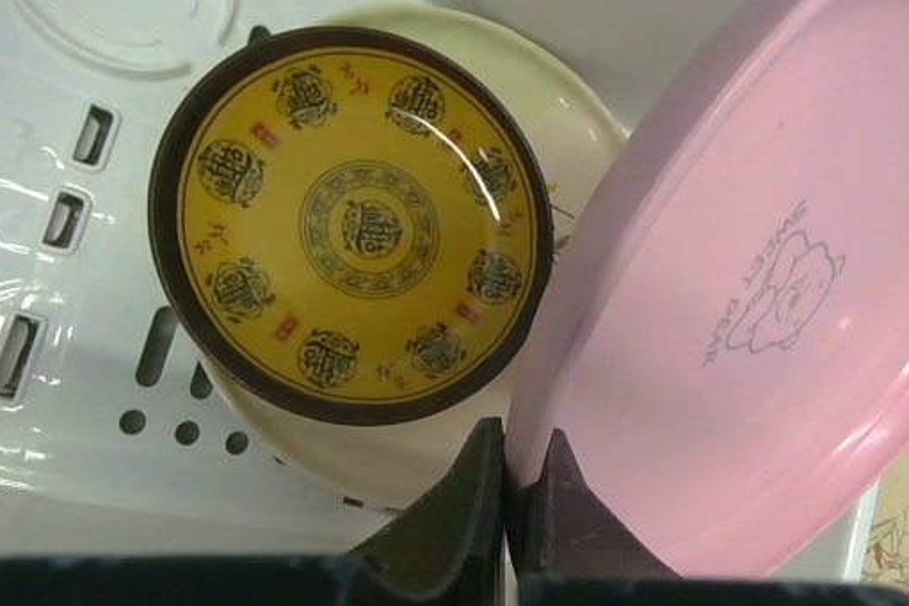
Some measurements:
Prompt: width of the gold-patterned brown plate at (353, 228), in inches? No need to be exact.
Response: 6in

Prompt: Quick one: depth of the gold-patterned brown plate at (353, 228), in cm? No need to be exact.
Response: 27cm

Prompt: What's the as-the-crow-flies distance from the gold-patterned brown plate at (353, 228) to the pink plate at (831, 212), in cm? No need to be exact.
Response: 18cm

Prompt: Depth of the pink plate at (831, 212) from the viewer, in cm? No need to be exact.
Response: 17cm

